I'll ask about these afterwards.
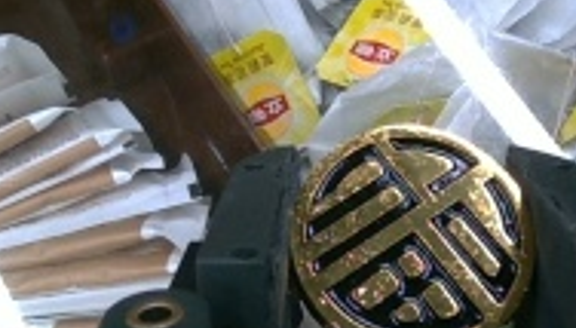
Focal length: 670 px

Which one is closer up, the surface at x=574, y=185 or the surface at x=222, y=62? Comparing the surface at x=574, y=185 with the surface at x=222, y=62, the nearer to the camera is the surface at x=574, y=185.
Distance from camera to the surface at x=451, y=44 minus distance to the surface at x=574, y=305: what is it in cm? Subtracting the depth of the surface at x=574, y=305 from that of the surface at x=451, y=44 gives 8.5 centimeters.
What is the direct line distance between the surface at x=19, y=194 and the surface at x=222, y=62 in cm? From the surface at x=19, y=194 to the surface at x=222, y=62 it is 6.1 centimeters.
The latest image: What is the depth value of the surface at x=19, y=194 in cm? The distance from the camera to the surface at x=19, y=194 comes out to 16.5 centimeters.
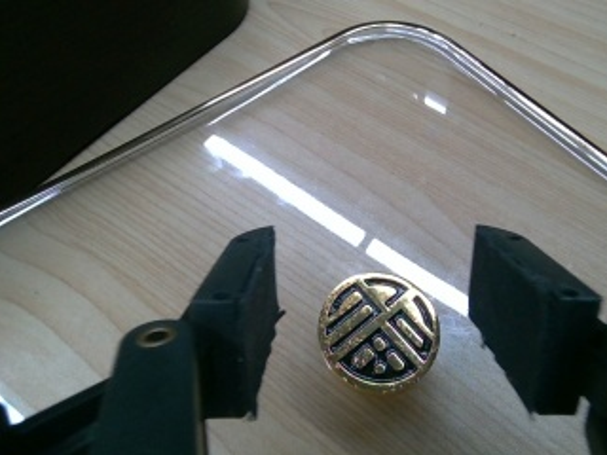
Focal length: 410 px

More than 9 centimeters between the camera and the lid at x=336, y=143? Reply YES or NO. YES.
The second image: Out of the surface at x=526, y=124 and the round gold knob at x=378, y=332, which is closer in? Depth-wise, of the surface at x=526, y=124 and the round gold knob at x=378, y=332, the nearer is the round gold knob at x=378, y=332.
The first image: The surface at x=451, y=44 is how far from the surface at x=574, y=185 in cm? The segment joining the surface at x=574, y=185 and the surface at x=451, y=44 has a length of 8.0 centimeters.
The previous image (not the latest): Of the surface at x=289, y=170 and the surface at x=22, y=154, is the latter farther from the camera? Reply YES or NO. YES.
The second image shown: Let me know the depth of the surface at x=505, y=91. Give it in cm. The distance from the camera to the surface at x=505, y=91 comes out to 18.6 centimeters.
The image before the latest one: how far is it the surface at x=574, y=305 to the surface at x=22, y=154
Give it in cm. The vector from the surface at x=574, y=305 to the surface at x=22, y=154 has a length of 13.9 centimeters.
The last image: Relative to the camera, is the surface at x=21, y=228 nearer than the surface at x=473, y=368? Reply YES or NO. NO.
